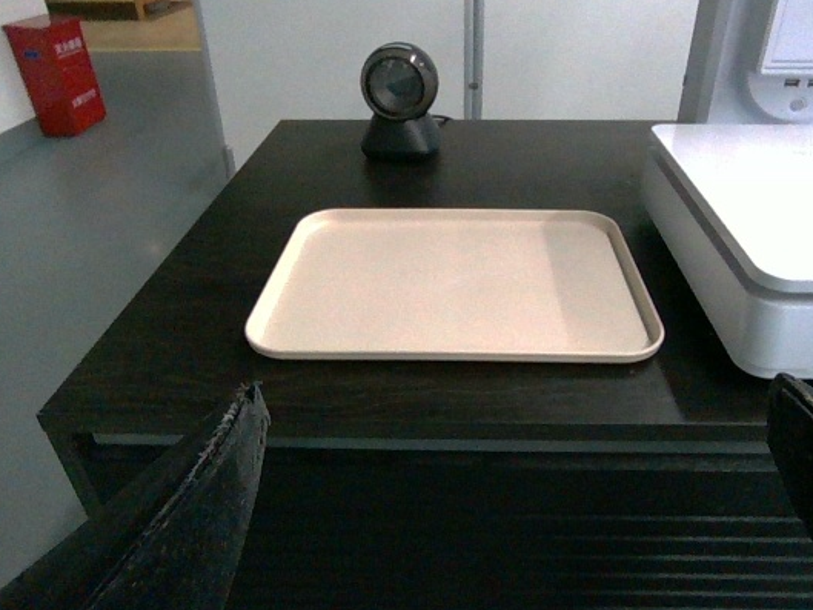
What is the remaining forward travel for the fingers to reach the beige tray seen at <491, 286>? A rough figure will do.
0.36 m
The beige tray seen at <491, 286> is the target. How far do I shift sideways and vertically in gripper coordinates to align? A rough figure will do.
0.02 m to the right, 0.21 m down
